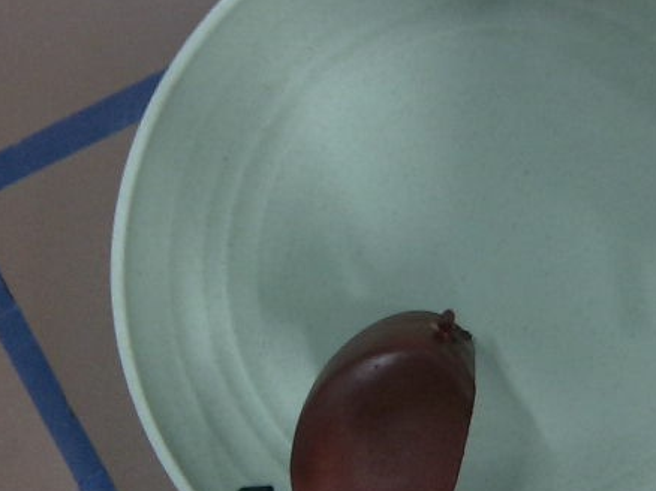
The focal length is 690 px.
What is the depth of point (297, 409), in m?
0.198
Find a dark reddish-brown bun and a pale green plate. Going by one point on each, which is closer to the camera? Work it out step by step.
Dark reddish-brown bun: at (385, 445), depth ≈ 16.1 cm
Pale green plate: at (547, 159), depth ≈ 19.2 cm
Depths: 16.1 < 19.2
Closer: dark reddish-brown bun
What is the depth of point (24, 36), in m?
0.192
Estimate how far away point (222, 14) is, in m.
0.166
